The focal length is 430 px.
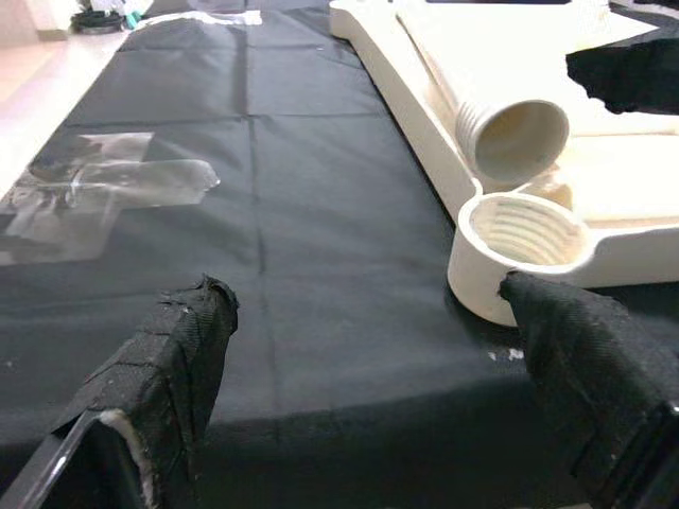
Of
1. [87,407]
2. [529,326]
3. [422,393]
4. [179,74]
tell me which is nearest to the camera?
[87,407]

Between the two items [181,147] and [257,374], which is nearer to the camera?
[257,374]

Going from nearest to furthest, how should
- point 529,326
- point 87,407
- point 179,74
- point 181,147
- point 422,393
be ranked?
point 87,407 < point 529,326 < point 422,393 < point 181,147 < point 179,74

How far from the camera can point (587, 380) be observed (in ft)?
0.23

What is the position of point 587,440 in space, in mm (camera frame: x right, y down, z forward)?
(40, 31, 71)

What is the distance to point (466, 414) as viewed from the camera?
177mm

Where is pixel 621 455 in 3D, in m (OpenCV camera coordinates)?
(0.041, 0.030, 0.064)

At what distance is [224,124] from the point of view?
1.198 feet

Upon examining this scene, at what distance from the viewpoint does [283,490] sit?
6.77 inches

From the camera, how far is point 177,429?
0.232ft

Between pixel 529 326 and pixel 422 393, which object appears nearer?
pixel 529 326

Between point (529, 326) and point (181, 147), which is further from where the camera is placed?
point (181, 147)

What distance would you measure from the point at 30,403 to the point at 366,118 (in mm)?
316

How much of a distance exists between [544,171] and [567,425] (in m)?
0.19

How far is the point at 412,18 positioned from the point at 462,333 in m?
0.38

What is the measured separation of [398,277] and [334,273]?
3.3 centimetres

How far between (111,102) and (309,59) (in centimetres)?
22.6

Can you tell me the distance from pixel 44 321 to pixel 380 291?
15.4 centimetres

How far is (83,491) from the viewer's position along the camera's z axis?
0.183 feet

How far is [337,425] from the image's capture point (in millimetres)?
169

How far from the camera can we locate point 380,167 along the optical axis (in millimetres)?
320

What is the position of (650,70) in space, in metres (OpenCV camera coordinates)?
(0.105, -0.062, 0.147)

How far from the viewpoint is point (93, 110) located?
1.234 ft
